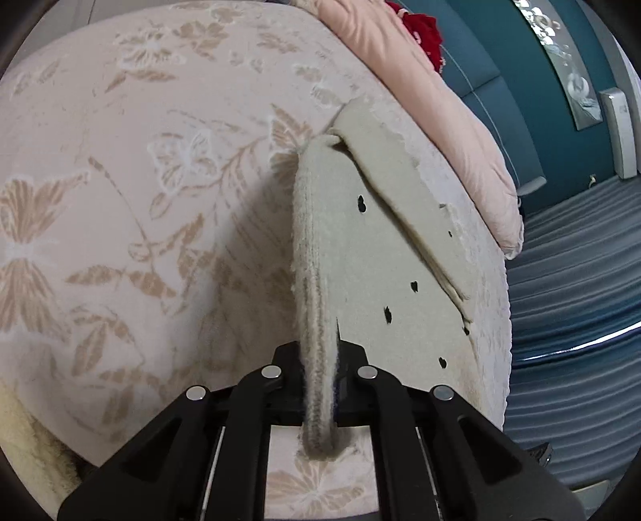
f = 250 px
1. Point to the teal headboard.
<501, 100>
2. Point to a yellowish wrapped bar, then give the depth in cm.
I can't answer that: there isn't a yellowish wrapped bar in the photo.
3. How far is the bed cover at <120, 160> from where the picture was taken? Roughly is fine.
about 13 cm
